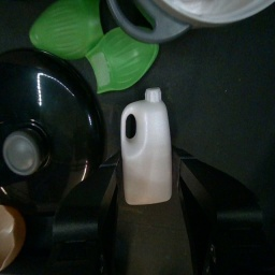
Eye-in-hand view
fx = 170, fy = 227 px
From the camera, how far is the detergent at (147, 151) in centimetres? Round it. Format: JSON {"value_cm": 13}
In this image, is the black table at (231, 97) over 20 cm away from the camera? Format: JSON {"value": false}
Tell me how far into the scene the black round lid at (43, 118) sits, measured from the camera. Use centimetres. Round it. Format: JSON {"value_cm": 13}
